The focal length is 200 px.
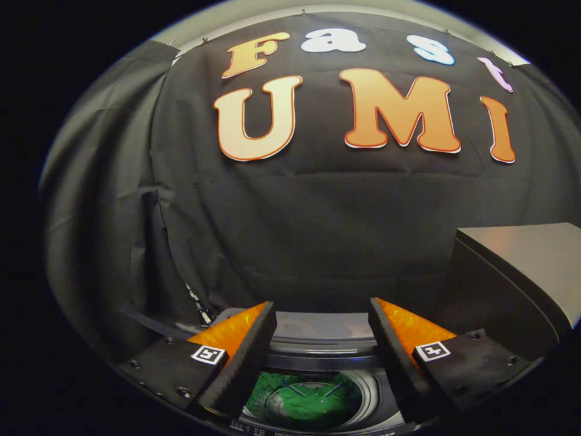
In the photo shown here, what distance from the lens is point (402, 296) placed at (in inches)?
22.60

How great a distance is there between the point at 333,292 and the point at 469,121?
0.878 meters

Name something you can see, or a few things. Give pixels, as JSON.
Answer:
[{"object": "washing machine drum", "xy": [370, 388]}]

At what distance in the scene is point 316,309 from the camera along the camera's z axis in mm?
687

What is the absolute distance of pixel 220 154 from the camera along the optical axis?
0.631m

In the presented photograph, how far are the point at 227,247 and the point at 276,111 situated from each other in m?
0.585

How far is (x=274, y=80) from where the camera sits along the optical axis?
498mm

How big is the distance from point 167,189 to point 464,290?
2.892 feet

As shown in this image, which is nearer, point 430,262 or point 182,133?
point 430,262

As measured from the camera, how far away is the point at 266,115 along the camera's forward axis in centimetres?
54.7

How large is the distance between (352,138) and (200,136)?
55.9 cm

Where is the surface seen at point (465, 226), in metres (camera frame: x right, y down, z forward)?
(0.578, 0.032, 0.456)

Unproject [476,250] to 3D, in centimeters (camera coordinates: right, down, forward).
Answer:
(21.1, 4.3, 14.3)

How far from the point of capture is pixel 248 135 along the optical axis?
582 mm

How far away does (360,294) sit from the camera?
0.617 m

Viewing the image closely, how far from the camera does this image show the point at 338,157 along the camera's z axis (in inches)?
20.66

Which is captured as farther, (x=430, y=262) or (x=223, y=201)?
(x=223, y=201)

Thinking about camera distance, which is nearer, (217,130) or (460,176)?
(460,176)
